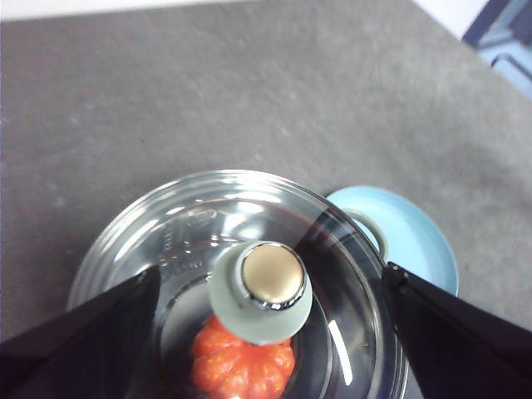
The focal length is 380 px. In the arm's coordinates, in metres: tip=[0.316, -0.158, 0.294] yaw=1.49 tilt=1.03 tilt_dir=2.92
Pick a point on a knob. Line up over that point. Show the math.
Knob: pixel (262, 291)
Going straight down, the gripper lands at: (220, 378)
Error right in the picture ≈ 0.014 m
Error up in the picture ≈ 0.033 m
Picture right, in the arm's axes = (cos(yaw), sin(yaw)) = (cos(1.49), sin(1.49)) = (0.081, 0.997)
Picture up, in the arm's axes = (-sin(yaw), cos(yaw)) = (-0.997, 0.081)
Move = error right × picture right + error up × picture up = 0.014 × (0.081, 0.997) + 0.033 × (-0.997, 0.081) = (-0.032, 0.017) m
Target = tip + move = (0.316, -0.158) + (-0.032, 0.017) = (0.284, -0.141) m
Distance to move = √((-0.032)² + 0.017²) = 0.036 m
Lined up before the move (within 0.02 m)? 0.036 ≥ 0.02, so no
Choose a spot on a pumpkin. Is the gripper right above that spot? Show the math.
Pumpkin: pixel (242, 366)
Going straight down, the gripper lands at: (220, 378)
Error right in the picture ≈ 0.014 m
Error up in the picture ≈ 0.008 m
Picture right, in the arm's axes = (cos(yaw), sin(yaw)) = (cos(1.49), sin(1.49)) = (0.081, 0.997)
Picture up, in the arm's axes = (-sin(yaw), cos(yaw)) = (-0.997, 0.081)
Move = error right × picture right + error up × picture up = 0.014 × (0.081, 0.997) + 0.008 × (-0.997, 0.081) = (-0.007, 0.015) m
Target = tip + move = (0.316, -0.158) + (-0.007, 0.015) = (0.309, -0.143) m
Distance to move = √((-0.007)² + 0.015²) = 0.017 m
Lined up (within 0.02 m)? 0.017 < 0.02, so yes
